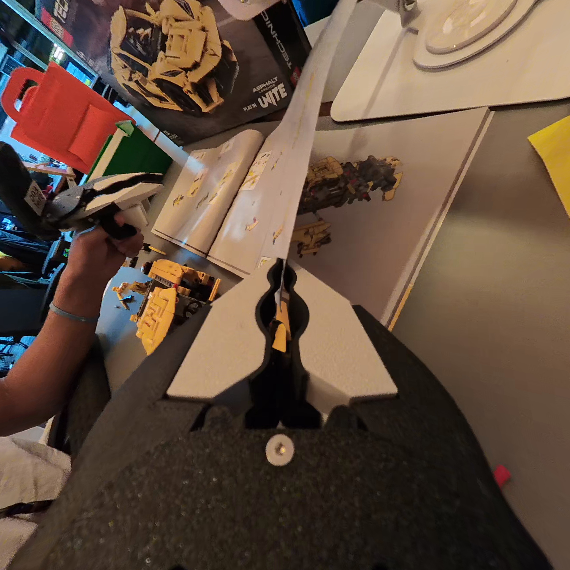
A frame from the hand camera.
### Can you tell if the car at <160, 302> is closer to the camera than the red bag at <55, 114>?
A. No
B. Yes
B. Yes

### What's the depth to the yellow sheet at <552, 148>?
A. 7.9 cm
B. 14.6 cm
B. 14.6 cm

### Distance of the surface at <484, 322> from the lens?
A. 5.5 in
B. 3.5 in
A. 5.5 in

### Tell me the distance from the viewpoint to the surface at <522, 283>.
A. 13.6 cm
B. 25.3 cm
A. 13.6 cm

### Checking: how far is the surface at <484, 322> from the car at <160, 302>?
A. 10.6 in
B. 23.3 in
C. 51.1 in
A. 10.6 in

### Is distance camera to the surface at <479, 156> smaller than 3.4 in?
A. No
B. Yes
A. No

